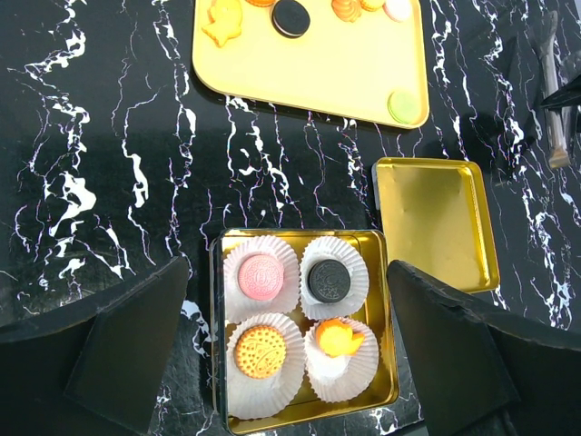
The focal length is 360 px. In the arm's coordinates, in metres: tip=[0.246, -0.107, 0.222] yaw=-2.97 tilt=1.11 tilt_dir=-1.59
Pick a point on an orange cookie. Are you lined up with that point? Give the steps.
Orange cookie: pixel (260, 349)
Where the gripper would land, going straight down: (217, 281)
Error right in the image ≈ 0.048 m
Error up in the image ≈ -0.060 m
Image right, in the arm's axes = (cos(yaw), sin(yaw)) = (cos(-2.97), sin(-2.97)) = (-0.985, -0.171)
Image up, in the arm's axes = (-sin(yaw), cos(yaw)) = (0.171, -0.985)
Move = error right * image right + error up * image up = 0.048 * (-0.985, -0.171) + (-0.060) * (0.171, -0.985) = (-0.058, 0.051) m
Target = tip + move = (0.246, -0.107) + (-0.058, 0.051) = (0.188, -0.056) m
Length of the move = sqrt((-0.058)^2 + 0.051^2) = 0.077 m
Lined up (within 0.02 m)? 0.077 >= 0.02, so no
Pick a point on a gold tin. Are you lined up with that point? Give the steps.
Gold tin: pixel (382, 392)
Where the gripper would land, going straight down: (217, 281)
Error right in the image ≈ 0.171 m
Error up in the image ≈ -0.105 m
Image right, in the arm's axes = (cos(yaw), sin(yaw)) = (cos(-2.97), sin(-2.97)) = (-0.985, -0.171)
Image up, in the arm's axes = (-sin(yaw), cos(yaw)) = (0.171, -0.985)
Move = error right * image right + error up * image up = 0.171 * (-0.985, -0.171) + (-0.105) * (0.171, -0.985) = (-0.186, 0.074) m
Target = tip + move = (0.246, -0.107) + (-0.186, 0.074) = (0.060, -0.033) m
Length of the move = sqrt((-0.186)^2 + 0.074^2) = 0.200 m
Lined up (within 0.02 m)? 0.200 >= 0.02, so no
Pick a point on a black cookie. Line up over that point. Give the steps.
Black cookie: pixel (329, 281)
Where the gripper would land, going straight down: (217, 281)
Error right in the image ≈ 0.121 m
Error up in the image ≈ 0.005 m
Image right, in the arm's axes = (cos(yaw), sin(yaw)) = (cos(-2.97), sin(-2.97)) = (-0.985, -0.171)
Image up, in the arm's axes = (-sin(yaw), cos(yaw)) = (0.171, -0.985)
Move = error right * image right + error up * image up = 0.121 * (-0.985, -0.171) + 0.005 * (0.171, -0.985) = (-0.118, -0.026) m
Target = tip + move = (0.246, -0.107) + (-0.118, -0.026) = (0.128, -0.133) m
Length of the move = sqrt((-0.118)^2 + (-0.026)^2) = 0.121 m
Lined up before the move (within 0.02 m)? 0.121 >= 0.02, so no
